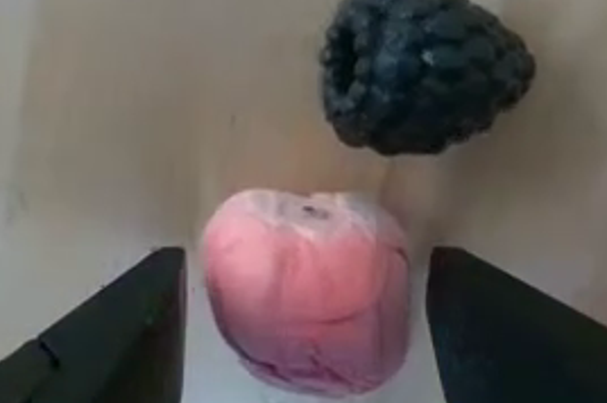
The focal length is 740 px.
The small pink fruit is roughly 3 centimeters across.
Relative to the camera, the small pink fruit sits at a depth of 10 centimeters.
